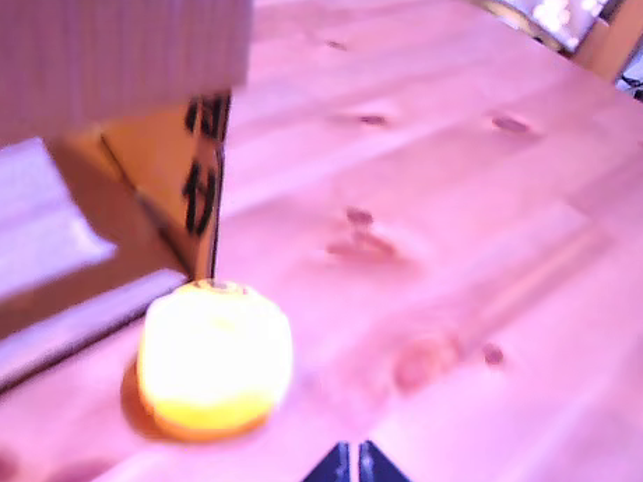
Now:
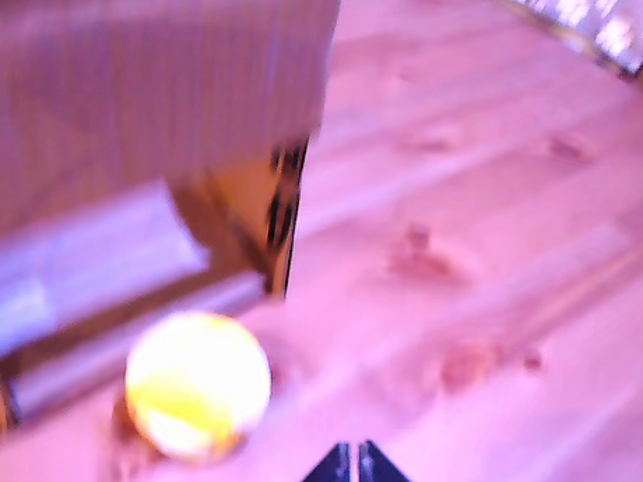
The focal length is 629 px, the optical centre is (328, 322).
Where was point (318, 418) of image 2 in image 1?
[251, 434]
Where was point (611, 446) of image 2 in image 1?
[586, 447]
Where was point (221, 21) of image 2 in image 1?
out of view
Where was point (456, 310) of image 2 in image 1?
[407, 300]
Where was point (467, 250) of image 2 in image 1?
[415, 233]
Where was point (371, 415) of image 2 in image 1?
[315, 427]
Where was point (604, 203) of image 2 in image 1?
[555, 181]
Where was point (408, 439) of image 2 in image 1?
hidden
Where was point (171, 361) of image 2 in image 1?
moved
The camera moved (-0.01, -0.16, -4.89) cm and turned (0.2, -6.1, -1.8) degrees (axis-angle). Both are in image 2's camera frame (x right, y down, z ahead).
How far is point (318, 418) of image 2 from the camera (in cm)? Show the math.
Match in image 1: (251, 434)
Lens distortion: small
With the camera's turn undone = (251, 434) rotated by (-0.2, 6.1, 1.8) degrees = (315, 434)
Shift in y = 434 − 418 = 16 px
Pixels from centre = 434 − 322 = 112 px
Depth = (focal length × move down − pixels from centre × move ahead) ÷ shift = (629 × (-0.16) − 112 × (-4.89)) ÷ 16 = (-100.64 − (-547.68)) ÷ 16 = 447.04 ÷ 16 = 27.9 cm
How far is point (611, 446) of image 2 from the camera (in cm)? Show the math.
Match in image 1: (586, 447)
Lens distortion: small
With the camera's turn undone = (586, 447) rotated by (-0.2, 6.1, 1.8) degrees = (664, 465)
Shift in x = 664 − 611 = 53 px
Pixels from centre = 664 − 328 = 336 px
Depth = (focal length × move right − pixels from centre × move ahead) ÷ shift = (629 × (-0.01) − 336 × (-4.89)) ÷ 53 = (-6.29 − (-1643.04)) ÷ 53 = 1636.75 ÷ 53 = 30.9 cm
